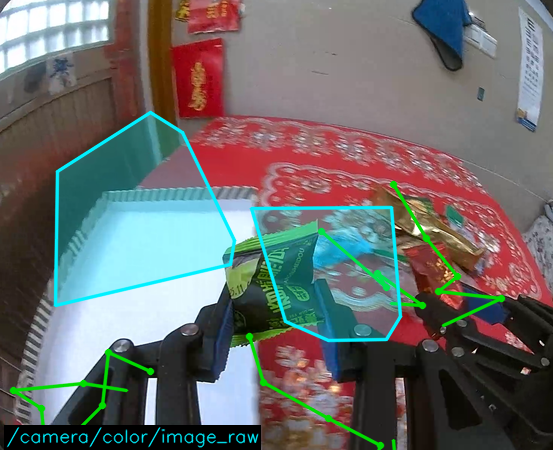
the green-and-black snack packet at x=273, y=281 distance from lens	102 mm
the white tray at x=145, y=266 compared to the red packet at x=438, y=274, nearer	The red packet
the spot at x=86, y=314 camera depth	167 mm
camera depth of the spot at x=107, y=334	159 mm
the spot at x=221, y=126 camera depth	572 mm
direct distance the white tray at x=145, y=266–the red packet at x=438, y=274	276 mm
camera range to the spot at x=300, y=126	602 mm
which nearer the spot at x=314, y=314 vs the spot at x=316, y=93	The spot at x=314, y=314
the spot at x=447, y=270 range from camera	136 mm
